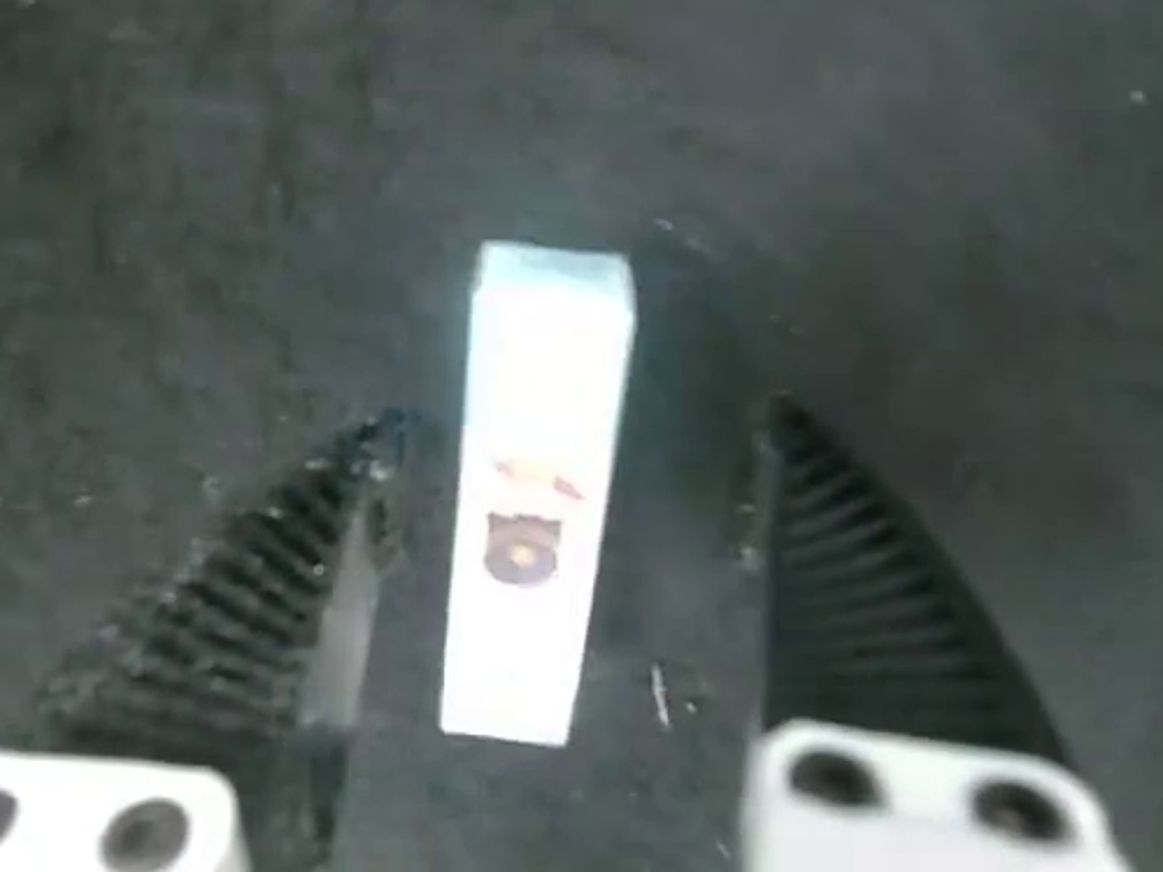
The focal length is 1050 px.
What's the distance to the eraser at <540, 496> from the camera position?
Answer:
It's roughly 123 millimeters from the lens.
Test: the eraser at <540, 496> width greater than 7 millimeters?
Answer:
yes
